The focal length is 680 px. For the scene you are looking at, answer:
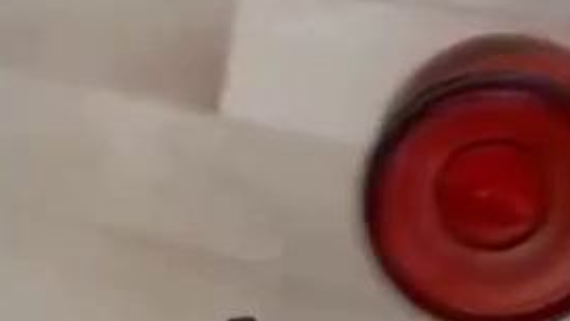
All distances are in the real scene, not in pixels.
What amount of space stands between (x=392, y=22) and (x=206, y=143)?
0.074 metres

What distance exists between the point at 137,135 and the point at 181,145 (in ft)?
0.057

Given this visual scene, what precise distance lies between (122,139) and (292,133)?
6.3cm

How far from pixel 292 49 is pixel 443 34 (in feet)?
0.157

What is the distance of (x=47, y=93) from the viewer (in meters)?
0.254

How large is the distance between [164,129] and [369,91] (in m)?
0.073

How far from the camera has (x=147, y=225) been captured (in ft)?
0.810

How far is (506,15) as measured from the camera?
0.201 m

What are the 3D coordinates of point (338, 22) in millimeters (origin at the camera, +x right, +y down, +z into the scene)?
(17, -43, 217)

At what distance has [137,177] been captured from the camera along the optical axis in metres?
0.246

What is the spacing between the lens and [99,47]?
0.804ft

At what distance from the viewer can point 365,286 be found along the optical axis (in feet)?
0.732

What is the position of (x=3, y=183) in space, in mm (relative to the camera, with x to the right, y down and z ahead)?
(-108, 9, 265)

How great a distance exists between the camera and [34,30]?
25.2cm

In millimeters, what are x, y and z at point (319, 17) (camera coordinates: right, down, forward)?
(11, -44, 219)

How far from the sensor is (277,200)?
230 mm

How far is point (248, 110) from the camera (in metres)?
0.230
